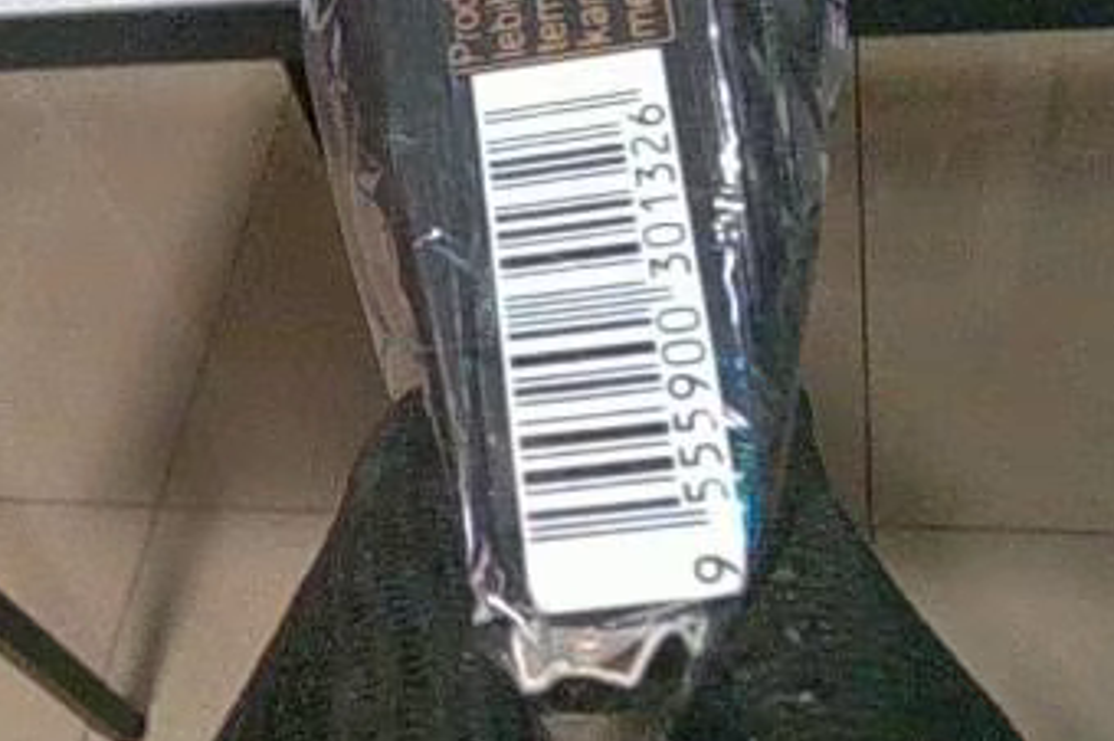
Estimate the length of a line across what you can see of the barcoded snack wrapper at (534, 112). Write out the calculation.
Physical size: about 3.2 cm
Opposite edges: (324, 153), (845, 53)
Size in the image = sqrt((845 - 324)^2 + (153 - 53)^2) = 531 px
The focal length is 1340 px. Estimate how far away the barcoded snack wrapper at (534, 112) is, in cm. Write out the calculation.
Distance = focal length * physical size / size in the image = 1340 * 3.2 / 531 = 8.1 cm
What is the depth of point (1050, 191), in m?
0.98
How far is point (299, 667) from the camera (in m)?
0.07
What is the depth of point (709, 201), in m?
0.07
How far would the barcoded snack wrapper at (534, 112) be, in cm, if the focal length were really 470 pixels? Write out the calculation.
Distance = focal length * physical size / size in the image = 470 * 3.2 / 531 = 2.8 cm
